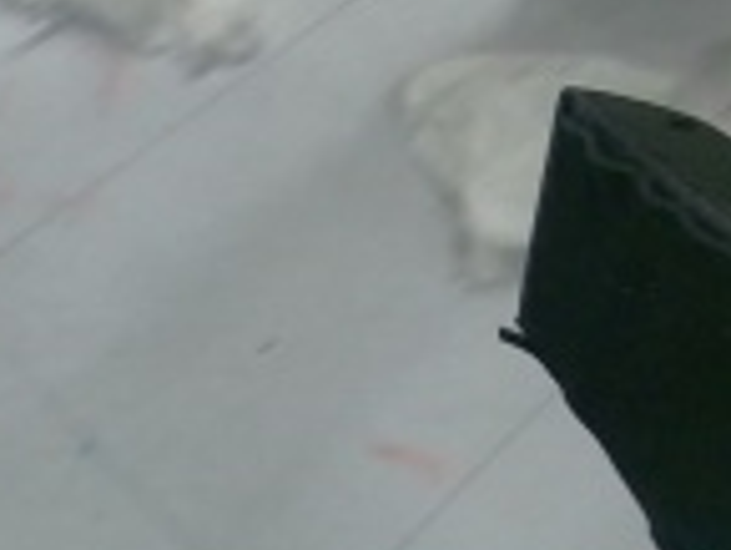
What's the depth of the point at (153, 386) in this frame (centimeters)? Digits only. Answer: 20.3
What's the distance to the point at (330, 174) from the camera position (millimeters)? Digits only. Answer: 235
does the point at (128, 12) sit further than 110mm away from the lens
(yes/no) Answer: yes
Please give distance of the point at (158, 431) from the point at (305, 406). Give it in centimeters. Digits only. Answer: 2.8
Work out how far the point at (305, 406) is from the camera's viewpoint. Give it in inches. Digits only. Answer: 8.1
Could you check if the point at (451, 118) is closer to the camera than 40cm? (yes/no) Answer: yes
